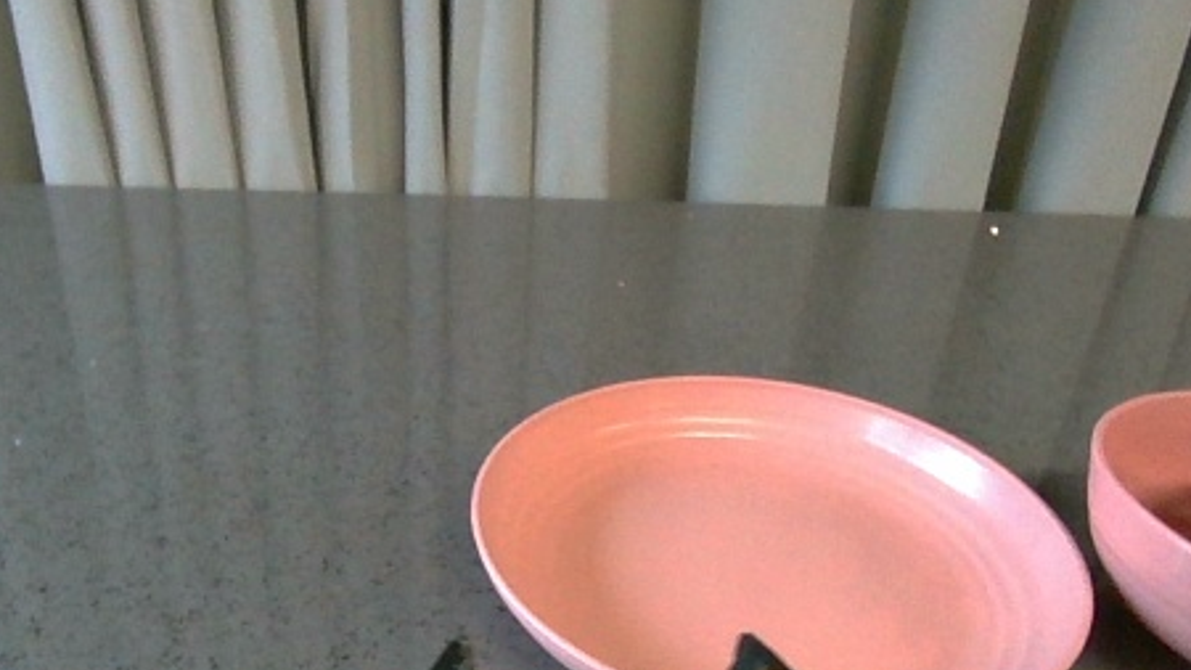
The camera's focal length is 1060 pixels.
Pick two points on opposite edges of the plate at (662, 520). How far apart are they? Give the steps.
Real span ≈ 18.6 cm
Edges: (474, 537), (1089, 586)
Apparent span = √((1089 − 474)² + (586 − 537)²) = 617 px
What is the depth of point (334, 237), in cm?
65.3
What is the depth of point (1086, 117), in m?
0.680
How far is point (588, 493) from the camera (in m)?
0.392
